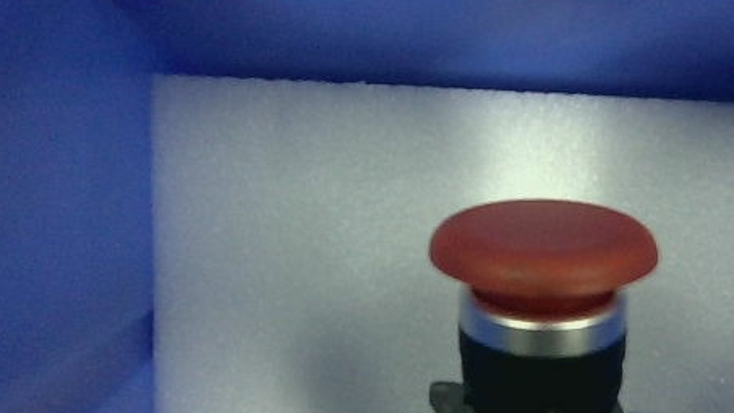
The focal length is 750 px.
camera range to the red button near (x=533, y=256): 5.1in
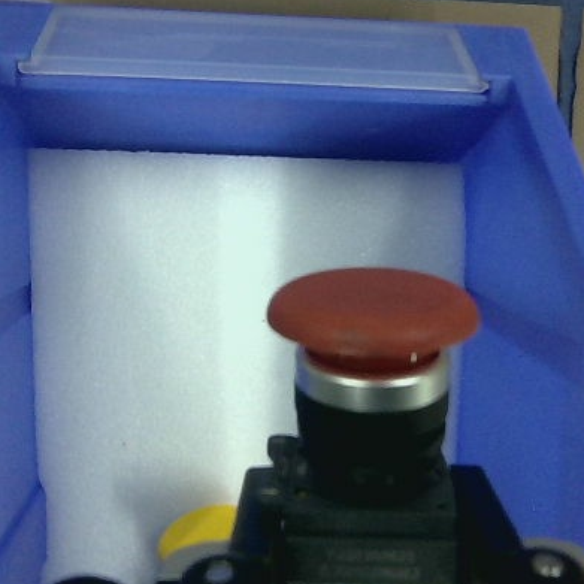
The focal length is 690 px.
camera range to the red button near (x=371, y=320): 5.3in
